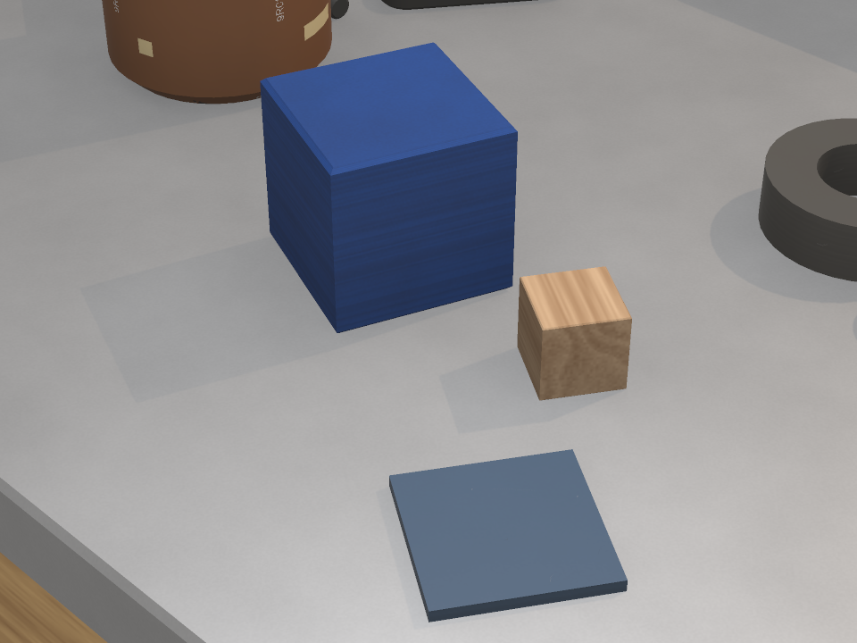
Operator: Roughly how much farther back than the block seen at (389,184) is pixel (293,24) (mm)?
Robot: How much farther pixel (293,24) is than the block seen at (389,184) from the camera: 116 mm.
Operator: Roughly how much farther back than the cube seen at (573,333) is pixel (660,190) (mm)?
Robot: How much farther pixel (660,190) is than the cube seen at (573,333) from the camera: 95 mm.
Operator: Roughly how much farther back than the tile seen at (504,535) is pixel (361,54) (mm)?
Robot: How much farther pixel (361,54) is than the tile seen at (504,535) from the camera: 202 mm.
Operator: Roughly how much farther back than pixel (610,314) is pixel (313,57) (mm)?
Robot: How much farther pixel (313,57) is than pixel (610,314) from the camera: 142 mm.
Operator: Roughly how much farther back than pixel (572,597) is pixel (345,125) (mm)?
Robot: How much farther pixel (345,125) is than pixel (572,597) from the camera: 68 mm.
